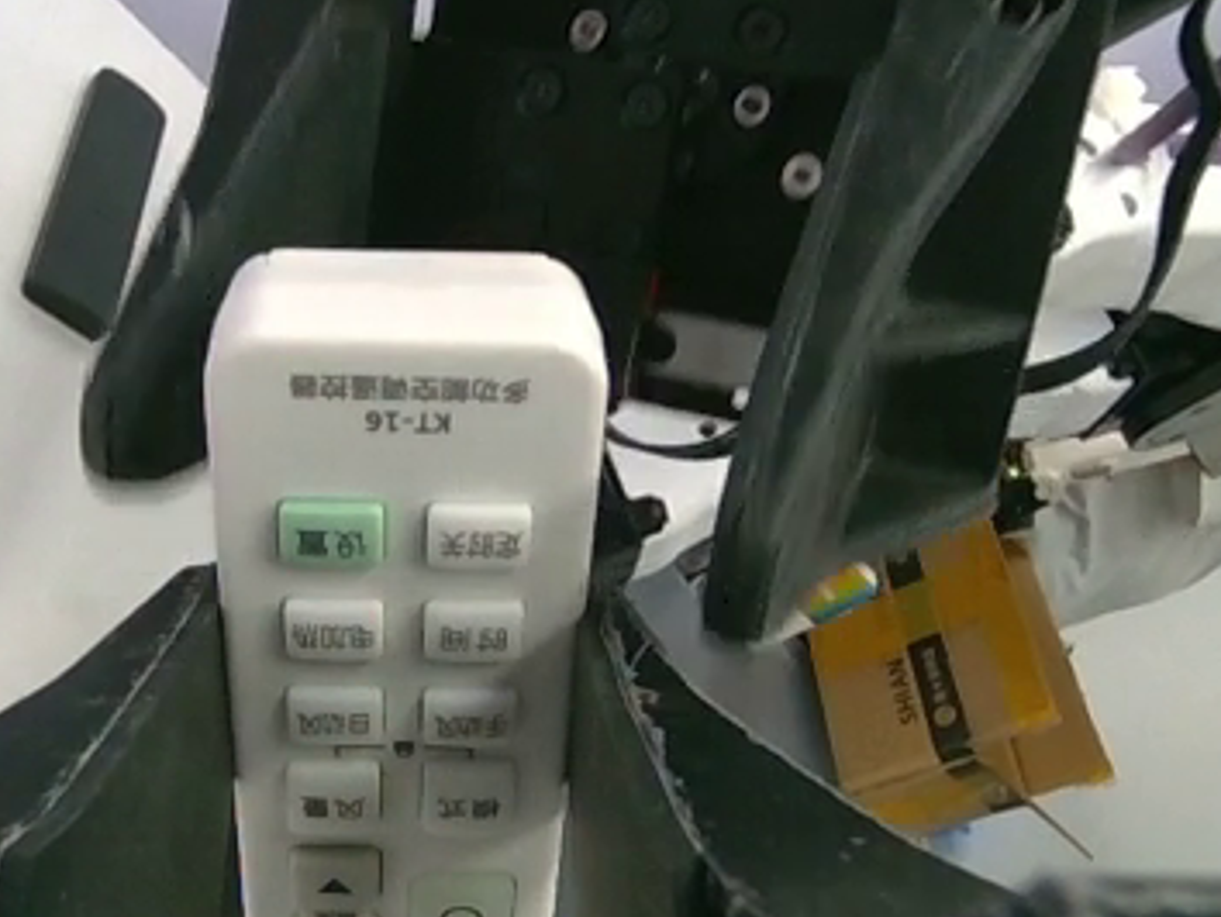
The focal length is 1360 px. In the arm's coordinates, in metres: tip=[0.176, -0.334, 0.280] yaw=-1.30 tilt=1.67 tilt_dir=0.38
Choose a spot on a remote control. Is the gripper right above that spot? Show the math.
Remote control: at (401, 401)
Where the gripper would land: (399, 608)
Gap right in the picture ≈ -0.026 m
Gap up in the picture ≈ -0.008 m, ignoring height (the point only appears above the landing spot because of the viewpoint)
Picture right, in the arm's axes = (cos(yaw), sin(yaw)) = (cos(-1.30), sin(-1.30)) = (0.267, -0.964)
Picture up, in the arm's axes = (-sin(yaw), cos(yaw)) = (0.964, 0.267)
Move = gap right × picture right + gap up × picture up = -0.026 × (0.267, -0.964) + (-0.008) × (0.964, 0.267) = (-0.015, 0.023) m
Target = tip + move = (0.176, -0.334) + (-0.015, 0.023) = (0.161, -0.311) m
Distance to move = √((-0.015)² + 0.023²) = 0.027 m
Lined up (within 0.02 m)? 0.027 ≥ 0.02, so no
